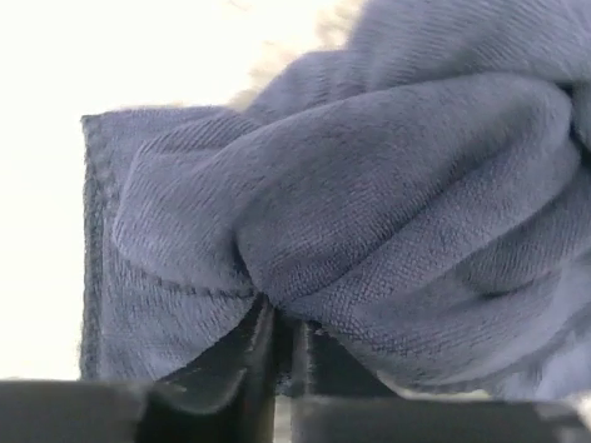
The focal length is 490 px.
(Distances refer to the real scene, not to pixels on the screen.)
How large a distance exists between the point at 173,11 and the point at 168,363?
97mm

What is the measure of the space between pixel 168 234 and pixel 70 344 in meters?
0.06

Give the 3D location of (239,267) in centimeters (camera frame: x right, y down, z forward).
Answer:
(-1.4, 1.2, 12.7)

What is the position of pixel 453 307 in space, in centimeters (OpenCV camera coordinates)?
(4.1, 2.2, 12.3)

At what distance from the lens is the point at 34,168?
0.14m

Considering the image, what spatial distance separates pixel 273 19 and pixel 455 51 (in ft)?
0.17

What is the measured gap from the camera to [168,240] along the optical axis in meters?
0.12

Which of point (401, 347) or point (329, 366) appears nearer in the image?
point (329, 366)

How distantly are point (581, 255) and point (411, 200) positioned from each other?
56mm

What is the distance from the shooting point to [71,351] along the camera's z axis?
0.15m

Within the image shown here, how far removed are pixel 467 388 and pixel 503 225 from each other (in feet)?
0.18

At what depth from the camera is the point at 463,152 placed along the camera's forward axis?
0.371 ft

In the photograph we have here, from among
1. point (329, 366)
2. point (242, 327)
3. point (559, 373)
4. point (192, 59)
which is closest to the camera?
point (329, 366)

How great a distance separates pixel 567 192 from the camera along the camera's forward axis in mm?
121

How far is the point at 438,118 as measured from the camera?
0.11 m

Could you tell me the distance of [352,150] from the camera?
115mm

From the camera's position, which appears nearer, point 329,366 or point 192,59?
point 329,366

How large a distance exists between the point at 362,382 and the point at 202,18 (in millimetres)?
105

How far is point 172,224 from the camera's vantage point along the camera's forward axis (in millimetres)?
124

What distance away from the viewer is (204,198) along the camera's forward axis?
12.2cm

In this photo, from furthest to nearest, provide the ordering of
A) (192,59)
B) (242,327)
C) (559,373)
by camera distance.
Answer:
(559,373), (192,59), (242,327)

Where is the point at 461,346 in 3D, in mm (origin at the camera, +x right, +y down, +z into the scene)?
(42, 32, 122)

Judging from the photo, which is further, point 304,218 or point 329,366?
point 304,218
